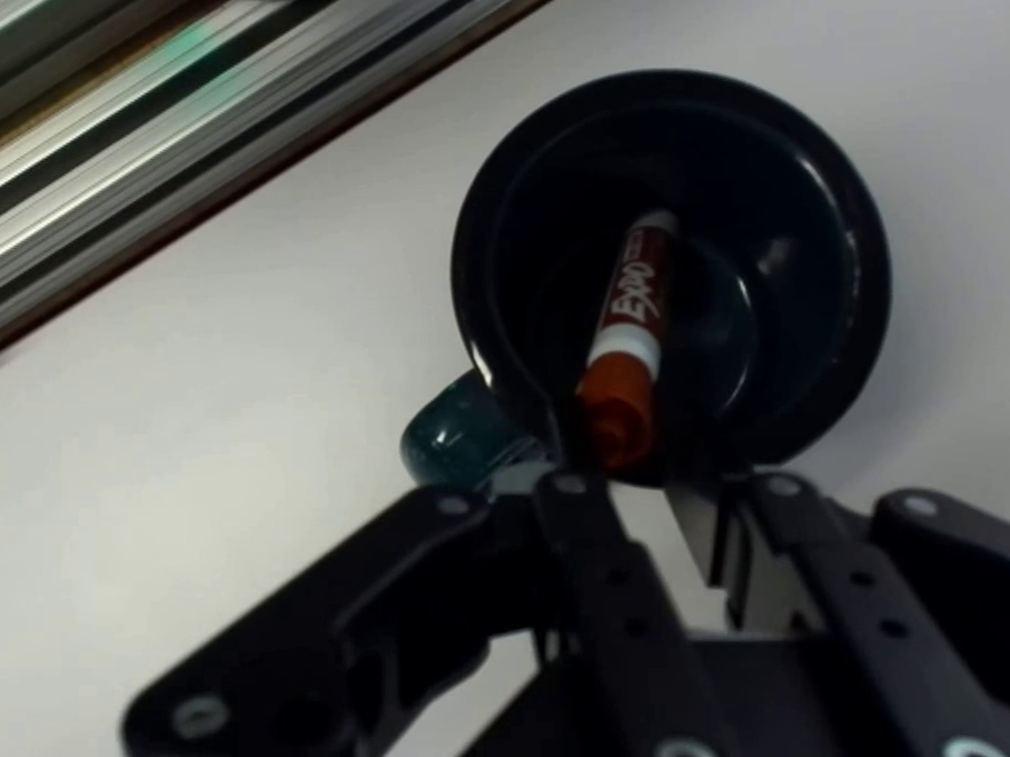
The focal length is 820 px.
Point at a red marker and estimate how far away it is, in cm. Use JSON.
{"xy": [616, 386], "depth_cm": 17.6}
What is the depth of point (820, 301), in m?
0.207
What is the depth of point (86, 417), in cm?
29.9
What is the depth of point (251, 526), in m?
0.286
